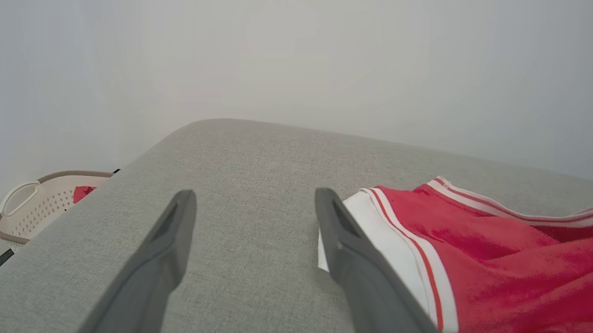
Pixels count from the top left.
<question>Estimate the distance from the camera to the spot at (497, 280).
(a) 11.3cm
(b) 5.6cm
(c) 22.7cm</question>
<answer>c</answer>
<question>I want to know how far the spot at (331, 145) is from the camera.
(a) 46.0cm
(b) 23.1cm
(c) 11.6cm</question>
<answer>a</answer>
<question>Measured from the camera, is the spot at (469, 176) farther than the spot at (22, 124)?
(a) Yes
(b) No</question>
<answer>b</answer>
<question>Relative to the camera, is the spot at (224, 231) farther off than the spot at (488, 282)?
(a) Yes
(b) No</question>
<answer>a</answer>
